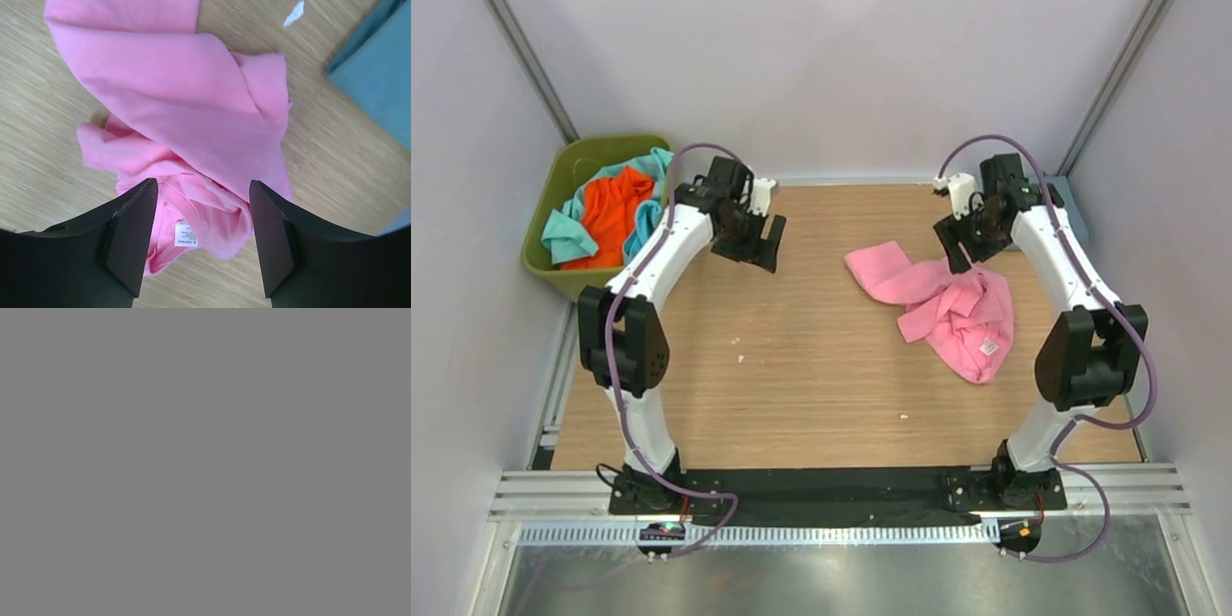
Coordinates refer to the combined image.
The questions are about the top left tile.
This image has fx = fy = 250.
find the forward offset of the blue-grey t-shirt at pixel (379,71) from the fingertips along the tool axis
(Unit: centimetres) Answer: 14.6 centimetres or so.
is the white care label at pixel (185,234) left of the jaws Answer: Yep
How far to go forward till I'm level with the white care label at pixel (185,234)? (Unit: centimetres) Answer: Approx. 4.8 centimetres.
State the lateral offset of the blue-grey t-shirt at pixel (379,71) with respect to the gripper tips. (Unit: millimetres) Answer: Estimate: 179 millimetres right.
